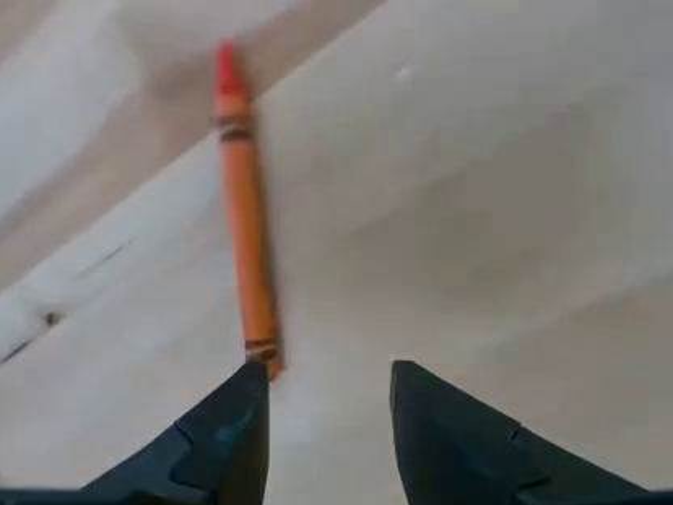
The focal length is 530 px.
| the orange-red crayon from gripper fingertips (inches) | 2 |
